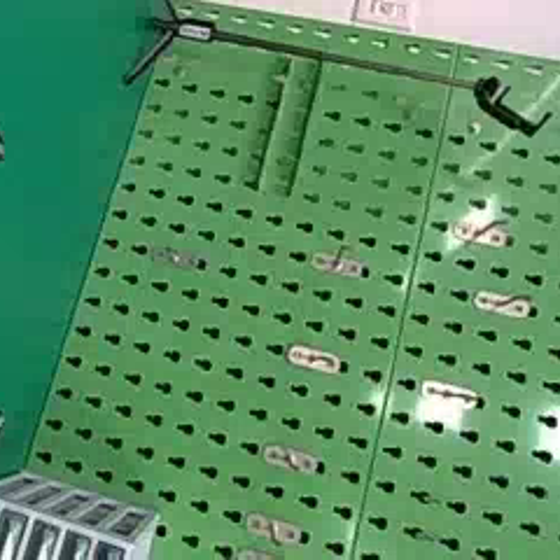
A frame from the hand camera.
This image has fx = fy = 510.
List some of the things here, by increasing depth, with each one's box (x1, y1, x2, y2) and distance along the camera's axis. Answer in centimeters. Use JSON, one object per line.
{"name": "metal pegboard hook", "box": [247, 513, 303, 546], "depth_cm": 71.6}
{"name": "metal pegboard hook", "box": [422, 380, 483, 411], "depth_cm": 72.8}
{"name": "metal pegboard hook", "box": [264, 446, 320, 474], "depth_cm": 73.5}
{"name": "metal pegboard hook", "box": [474, 292, 534, 320], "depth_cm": 74.4}
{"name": "metal pegboard hook", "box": [287, 345, 343, 373], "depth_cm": 75.9}
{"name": "metal pegboard hook", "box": [453, 219, 511, 247], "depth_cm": 76.9}
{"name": "metal pegboard hook", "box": [313, 245, 366, 278], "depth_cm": 78.4}
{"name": "metal pegboard hook", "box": [152, 247, 208, 271], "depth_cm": 81.2}

